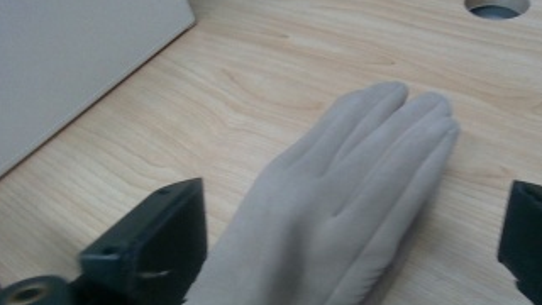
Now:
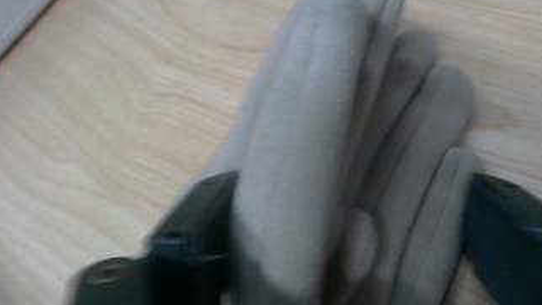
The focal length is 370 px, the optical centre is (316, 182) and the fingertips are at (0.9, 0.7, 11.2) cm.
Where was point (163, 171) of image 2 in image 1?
[240, 173]
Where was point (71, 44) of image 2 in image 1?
[160, 94]
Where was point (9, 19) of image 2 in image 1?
[112, 74]
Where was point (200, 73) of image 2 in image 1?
[262, 118]
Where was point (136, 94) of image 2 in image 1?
[215, 127]
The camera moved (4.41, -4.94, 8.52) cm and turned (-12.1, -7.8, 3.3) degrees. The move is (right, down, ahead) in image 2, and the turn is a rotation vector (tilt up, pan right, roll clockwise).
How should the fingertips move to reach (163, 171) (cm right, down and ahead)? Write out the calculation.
In image 1: (240, 173)
Lens distortion: small
With the camera's turn undone = (240, 173) rotated by (12.1, 7.8, -3.3) degrees = (288, 97)
Parallax in x = 288 - 163 = 125 px
Pixels from centre = 288 - 316 = -28 px
Depth = (focal length * move right - pixels from centre * move ahead) / parallax = (370 * 4.41 - (-28) * 8.52) / 125 = (1631.7 - (-238.56)) / 125 = 1870.26 / 125 = 15.0 cm
Right of the camera = (x - centre x) * depth / focal length = (163 - 316) * 15.0 / 370 = -6.2 cm
Down from the camera = (y - centre y) * depth / focal length = (171 - 182) * 15.0 / 370 = -0.4 cm
From the fingertips = (right, down, depth) - fingertips = (-6.2, -0.4, 15.0) - (0.9, 0.7, 11.2) = (-7.1, -1.1, 3.8) cm
Would closing now pinch that exact spot? no
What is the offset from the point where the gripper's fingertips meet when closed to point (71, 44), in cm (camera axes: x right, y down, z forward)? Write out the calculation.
In image 1: (160, 94)
Lens distortion: small
With the camera's turn undone = (160, 94) rotated by (12.1, 7.8, -3.3) degrees = (201, 21)
Parallax in x = 201 - 71 = 130 px
Pixels from centre = 201 - 316 = -115 px
Depth = (focal length * move right - pixels from centre * move ahead) / parallax = (370 * 4.41 - (-115) * 8.52) / 130 = (1631.7 - (-979.8)) / 130 = 2611.5 / 130 = 20.1 cm
Right of the camera = (x - centre x) * depth / focal length = (71 - 316) * 20.1 / 370 = -13.3 cm
Down from the camera = (y - centre y) * depth / focal length = (44 - 182) * 20.1 / 370 = -7.5 cm
From the fingertips = (right, down, depth) - fingertips = (-13.3, -7.5, 20.1) - (0.9, 0.7, 11.2) = (-14.2, -8.2, 8.9) cm
Would closing now pinch that exact spot? no
